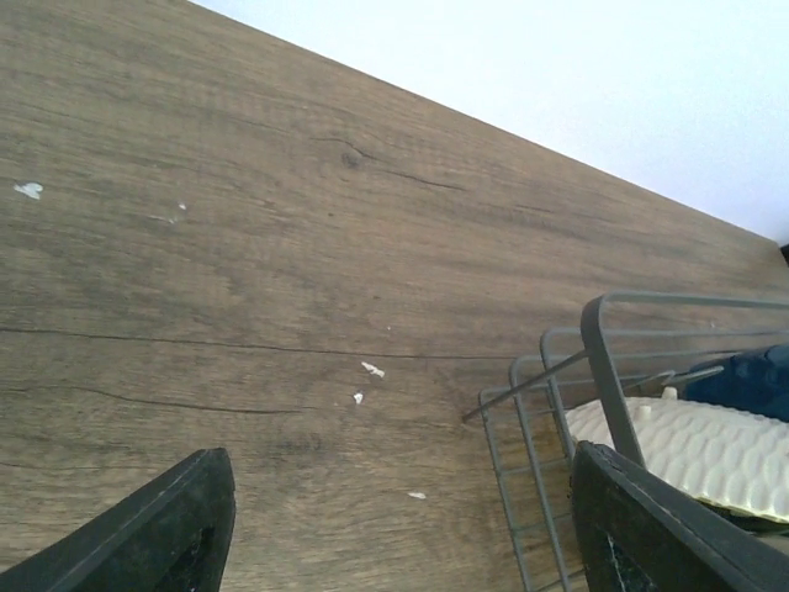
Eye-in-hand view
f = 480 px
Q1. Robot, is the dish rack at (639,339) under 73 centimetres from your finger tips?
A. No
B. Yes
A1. B.

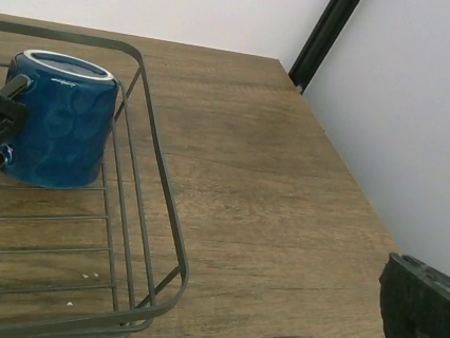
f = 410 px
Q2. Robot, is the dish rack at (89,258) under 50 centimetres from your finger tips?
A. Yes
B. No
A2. A.

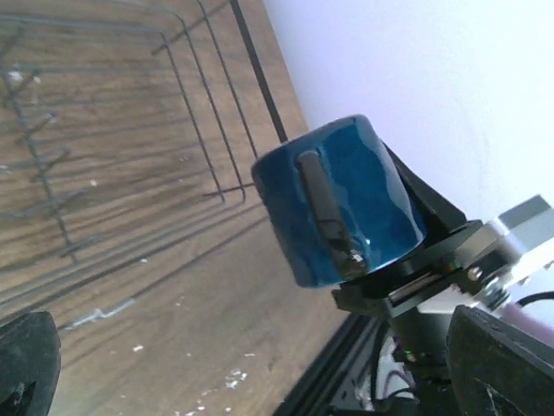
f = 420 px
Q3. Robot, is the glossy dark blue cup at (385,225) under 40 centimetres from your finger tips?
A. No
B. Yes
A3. B.

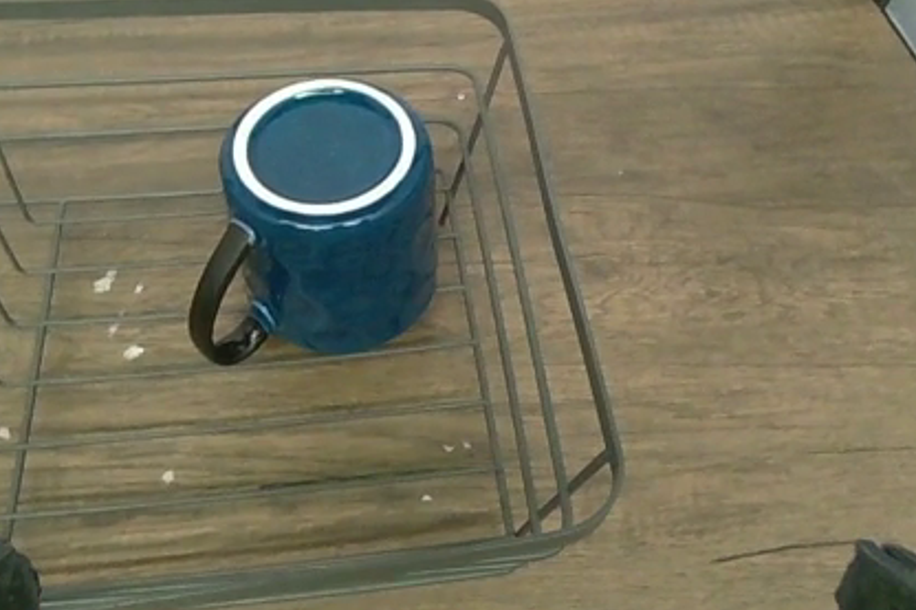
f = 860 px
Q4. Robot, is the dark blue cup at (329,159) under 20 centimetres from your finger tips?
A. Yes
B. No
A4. B.

